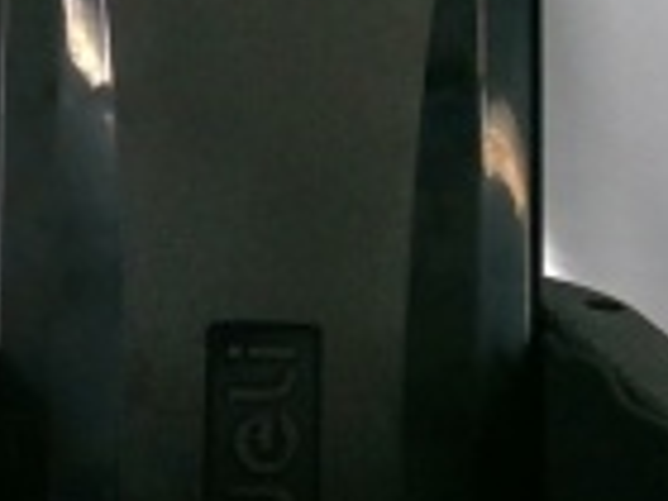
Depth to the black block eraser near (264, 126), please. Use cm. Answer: 8.0
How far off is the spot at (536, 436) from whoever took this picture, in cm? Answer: 8.3
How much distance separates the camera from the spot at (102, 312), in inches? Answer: 3.0
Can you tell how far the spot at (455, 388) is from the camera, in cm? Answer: 8.1
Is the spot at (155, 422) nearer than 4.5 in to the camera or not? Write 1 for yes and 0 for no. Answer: 1
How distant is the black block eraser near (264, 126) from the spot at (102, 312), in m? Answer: 0.019
